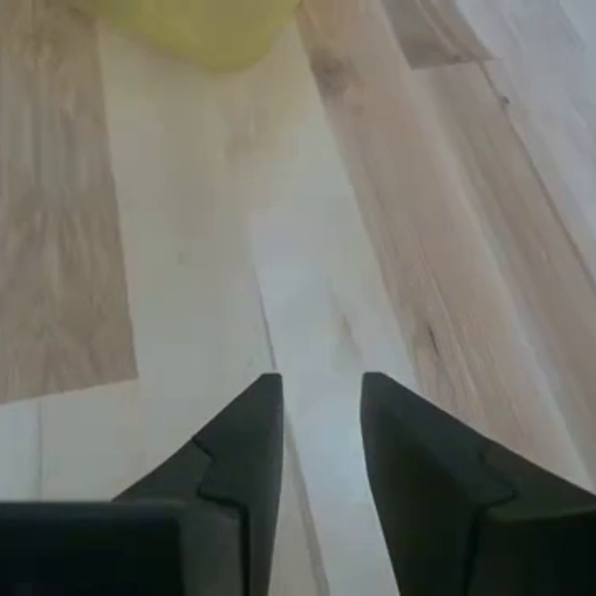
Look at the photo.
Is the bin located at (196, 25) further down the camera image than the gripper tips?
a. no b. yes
a.
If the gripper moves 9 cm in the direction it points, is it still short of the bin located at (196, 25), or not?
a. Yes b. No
a.
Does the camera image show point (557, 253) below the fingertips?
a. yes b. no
b.
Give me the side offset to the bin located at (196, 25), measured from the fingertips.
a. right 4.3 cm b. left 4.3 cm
b.
